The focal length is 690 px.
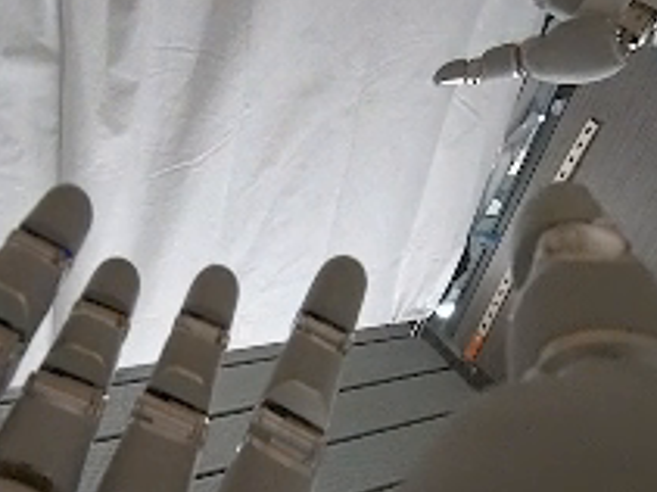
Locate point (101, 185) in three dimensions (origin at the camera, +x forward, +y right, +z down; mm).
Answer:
(874, -296, -71)

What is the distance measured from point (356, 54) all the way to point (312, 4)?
0.113 meters

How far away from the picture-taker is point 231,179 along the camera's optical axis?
1.028 metres

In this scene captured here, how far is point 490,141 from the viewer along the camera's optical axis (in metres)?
1.332

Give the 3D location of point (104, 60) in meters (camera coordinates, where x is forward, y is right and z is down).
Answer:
(0.812, -0.266, -0.197)

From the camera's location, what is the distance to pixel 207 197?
101.8cm

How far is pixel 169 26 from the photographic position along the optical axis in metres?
0.884

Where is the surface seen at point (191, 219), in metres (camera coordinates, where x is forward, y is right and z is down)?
(1.017, -0.207, -0.034)

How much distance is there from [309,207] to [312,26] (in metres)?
0.264

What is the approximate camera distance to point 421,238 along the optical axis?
135.3 centimetres

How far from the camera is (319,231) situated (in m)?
1.185

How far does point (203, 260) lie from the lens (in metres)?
1.068

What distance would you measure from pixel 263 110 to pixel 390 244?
1.330 ft

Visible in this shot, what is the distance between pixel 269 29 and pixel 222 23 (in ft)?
0.220

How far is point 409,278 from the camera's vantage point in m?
1.397

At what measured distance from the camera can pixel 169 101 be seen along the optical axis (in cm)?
92.2
